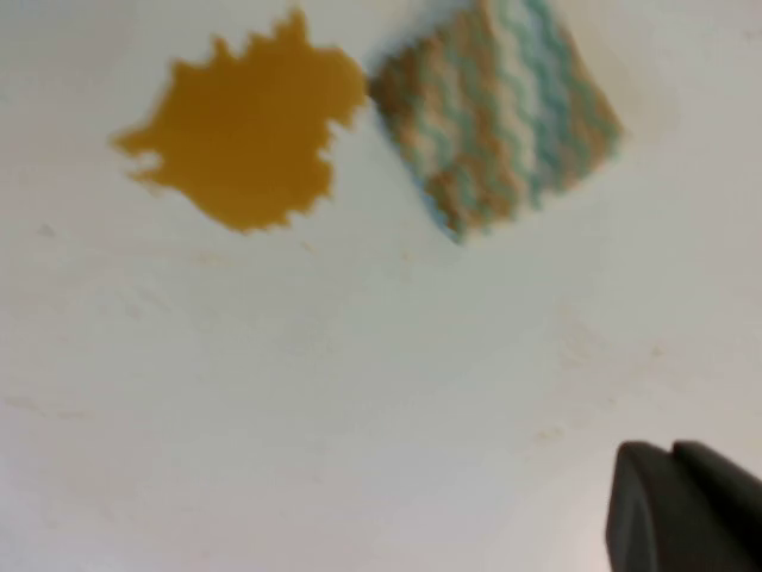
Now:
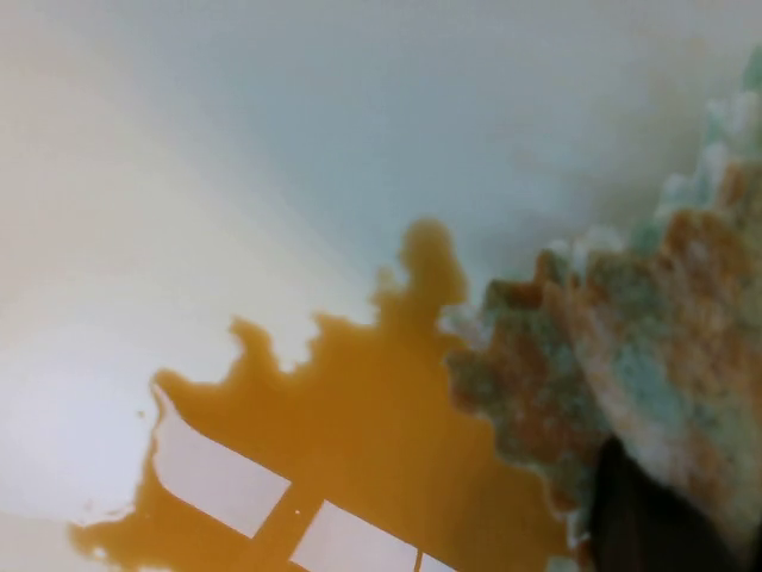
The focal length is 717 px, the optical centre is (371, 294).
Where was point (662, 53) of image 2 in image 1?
out of view
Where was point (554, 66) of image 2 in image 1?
out of view
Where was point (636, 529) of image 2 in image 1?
on the gripper
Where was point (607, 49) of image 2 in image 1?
out of view
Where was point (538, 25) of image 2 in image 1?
out of view
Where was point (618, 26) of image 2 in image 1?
out of view
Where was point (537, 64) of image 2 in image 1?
out of view
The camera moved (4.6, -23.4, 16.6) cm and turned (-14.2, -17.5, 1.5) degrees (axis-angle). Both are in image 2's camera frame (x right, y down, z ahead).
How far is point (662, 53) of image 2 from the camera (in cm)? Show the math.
In image 1: out of view, so can't triangulate
Depth: about 12.8 cm
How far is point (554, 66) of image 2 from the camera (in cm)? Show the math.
In image 1: out of view, so can't triangulate
Depth: about 13.4 cm
